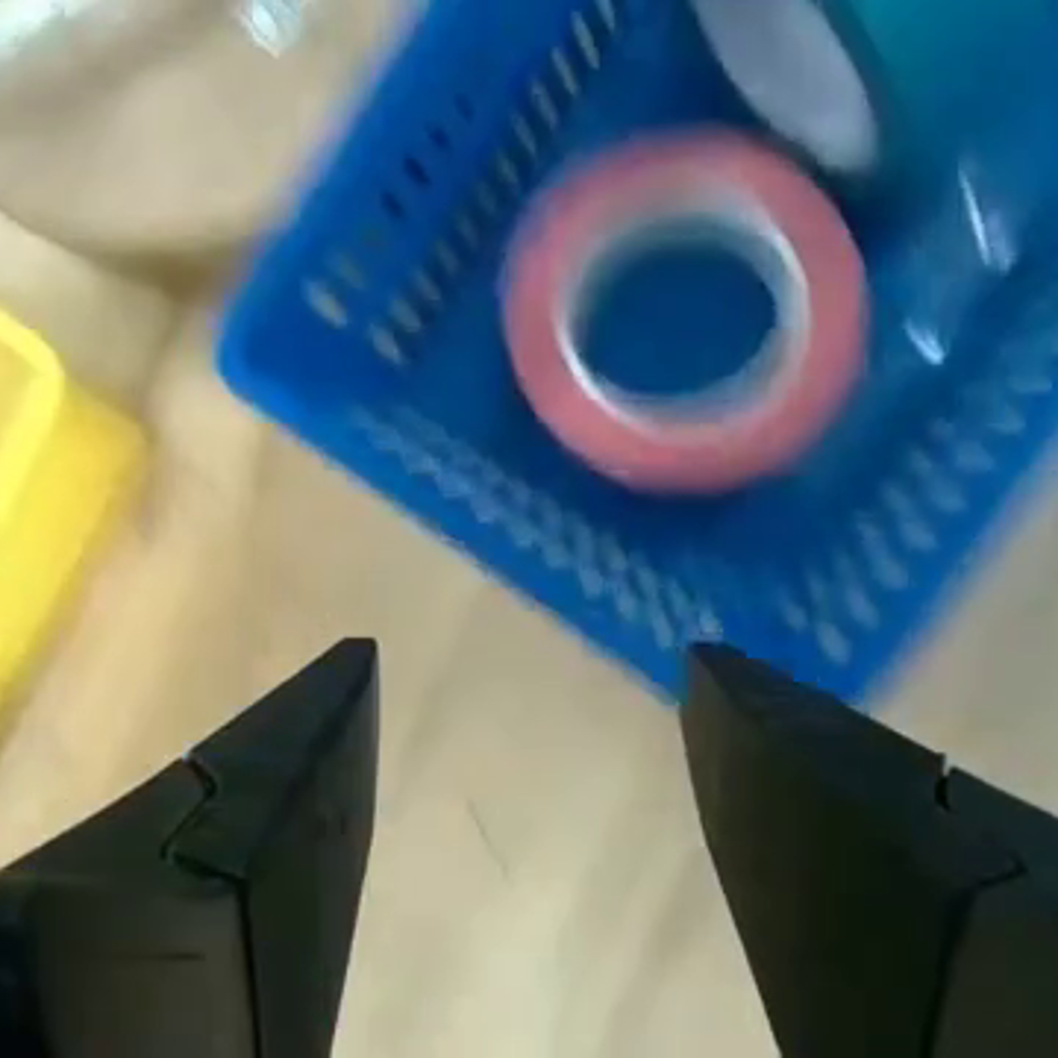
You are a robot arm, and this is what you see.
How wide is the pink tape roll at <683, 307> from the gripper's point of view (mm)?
58
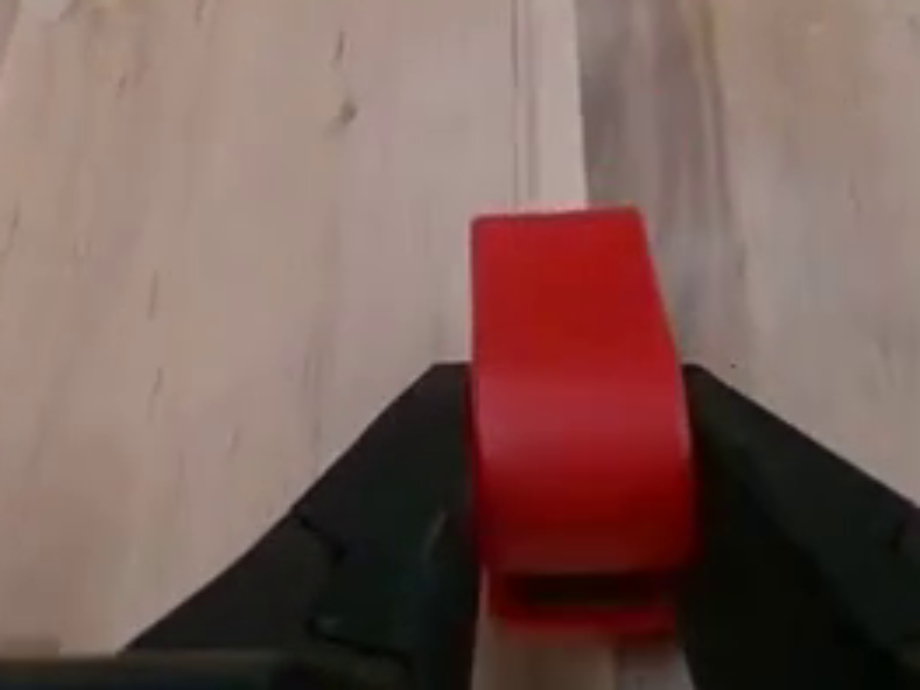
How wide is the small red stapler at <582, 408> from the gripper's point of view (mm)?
17
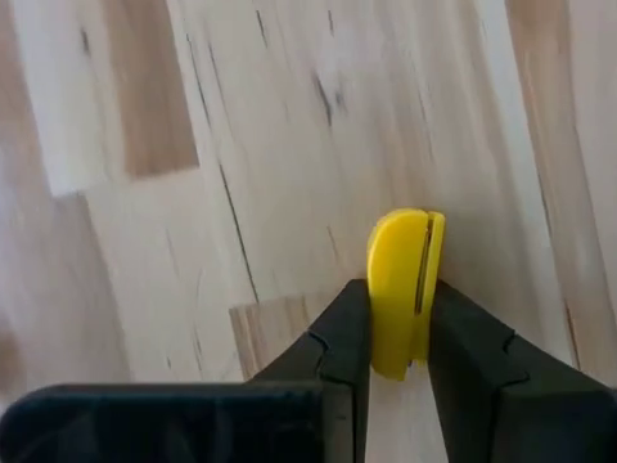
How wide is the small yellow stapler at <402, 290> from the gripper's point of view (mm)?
15
